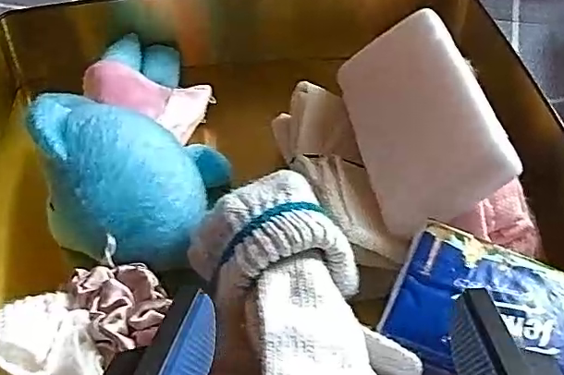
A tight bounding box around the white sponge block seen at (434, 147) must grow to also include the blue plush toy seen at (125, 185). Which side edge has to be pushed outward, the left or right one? left
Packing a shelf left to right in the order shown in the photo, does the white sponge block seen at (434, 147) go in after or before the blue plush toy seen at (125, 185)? after
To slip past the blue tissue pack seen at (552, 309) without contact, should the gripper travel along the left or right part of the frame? left
